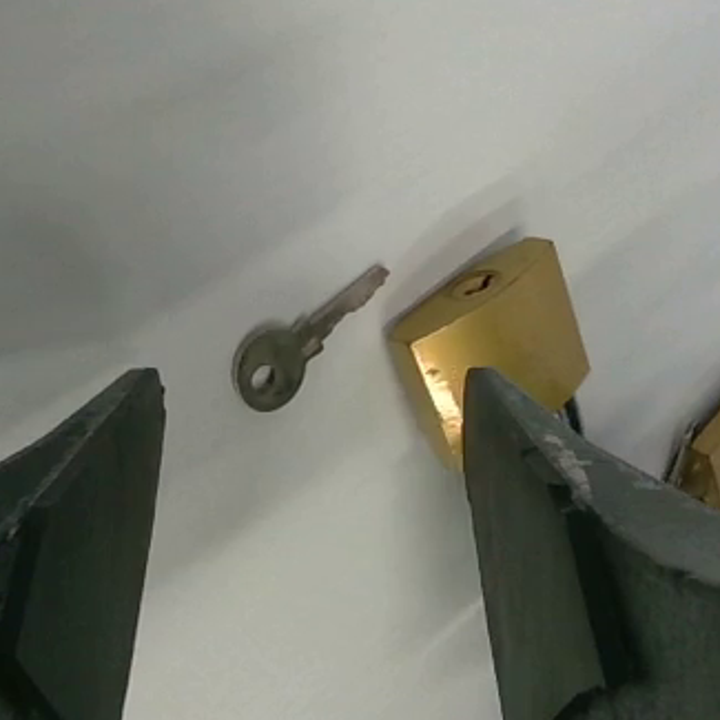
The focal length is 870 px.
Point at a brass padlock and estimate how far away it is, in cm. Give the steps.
Position in the image: (504, 315)
Endpoints: (410, 399), (570, 305)
Span in the image = sqrt((570 - 410)^2 + (399 - 305)^2) = 186 px
Real span: about 4.7 cm
Depth = focal length * real span / span in the image = 870 * 4.7 / 186 = 22.0 cm
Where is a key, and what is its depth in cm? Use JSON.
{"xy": [269, 366], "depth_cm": 18.4}
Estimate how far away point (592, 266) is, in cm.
25.5
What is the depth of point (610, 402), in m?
0.29
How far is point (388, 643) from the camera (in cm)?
24.8
